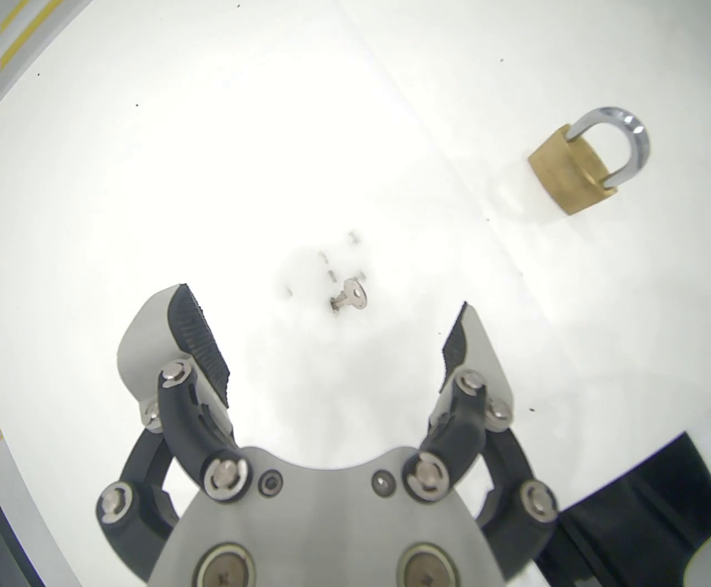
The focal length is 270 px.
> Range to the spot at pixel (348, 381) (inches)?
7.0 in
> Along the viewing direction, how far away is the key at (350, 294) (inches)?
6.8 in
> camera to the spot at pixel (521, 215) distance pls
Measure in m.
0.165 m
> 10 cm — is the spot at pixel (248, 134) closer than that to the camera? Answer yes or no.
no
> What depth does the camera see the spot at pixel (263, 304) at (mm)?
187 mm
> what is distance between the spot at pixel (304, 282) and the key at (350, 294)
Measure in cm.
3.4 cm
